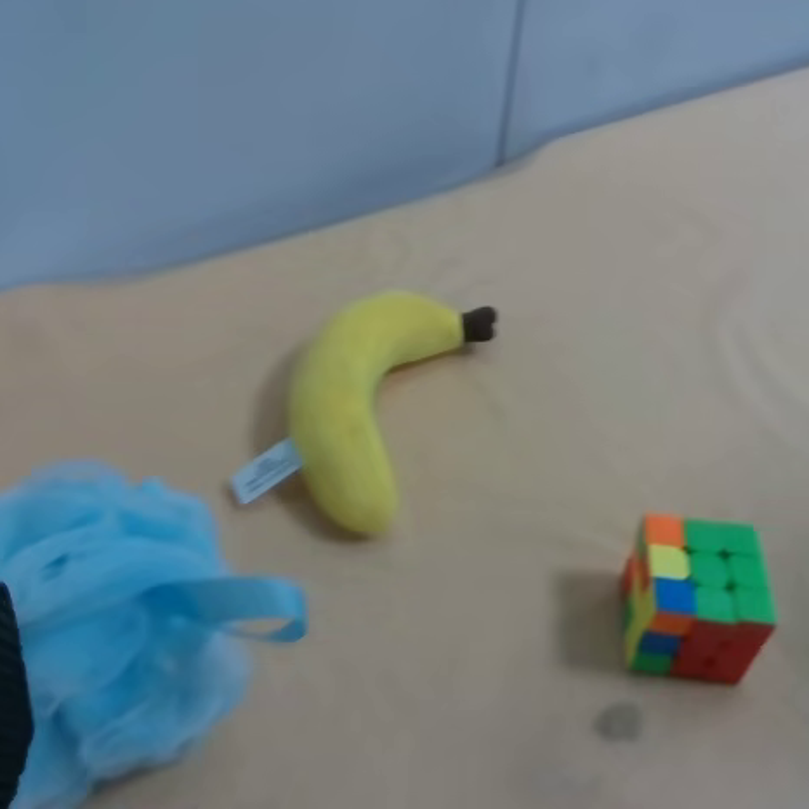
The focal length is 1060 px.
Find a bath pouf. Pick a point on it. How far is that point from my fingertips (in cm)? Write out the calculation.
Where the fingertips would meet: at (457, 641), depth: about 12.0 cm
Bath pouf: at (92, 629), depth: about 40.4 cm
Forward = object depth - fingertip depth = 40.4 - 12.0 = 28.4 cm
Right of the fingertips: about -13.0 cm
Down from the fingertips: about 6.1 cm
Total distance = sqrt(forward^2 + right^2 + down^2) = sqrt(28.4^2 + (-13.0)^2 + 6.1^2) = 31.8 cm
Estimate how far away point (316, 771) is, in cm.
47.0
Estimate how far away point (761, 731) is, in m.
0.502
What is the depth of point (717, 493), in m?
0.596
